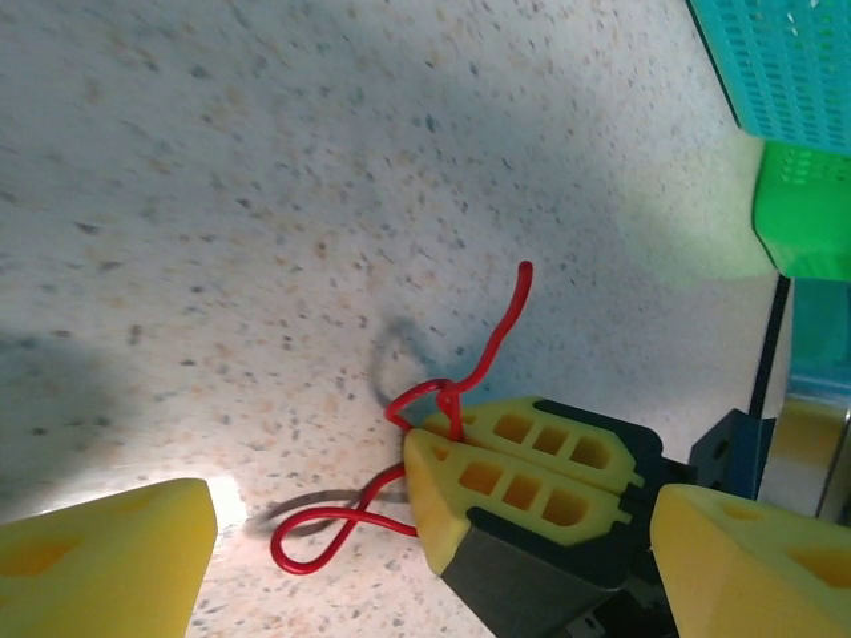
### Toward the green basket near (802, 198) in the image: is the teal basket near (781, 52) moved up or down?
down

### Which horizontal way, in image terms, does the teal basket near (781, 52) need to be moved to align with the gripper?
left

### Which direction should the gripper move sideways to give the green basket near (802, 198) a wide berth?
left

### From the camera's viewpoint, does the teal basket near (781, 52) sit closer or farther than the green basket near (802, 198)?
closer

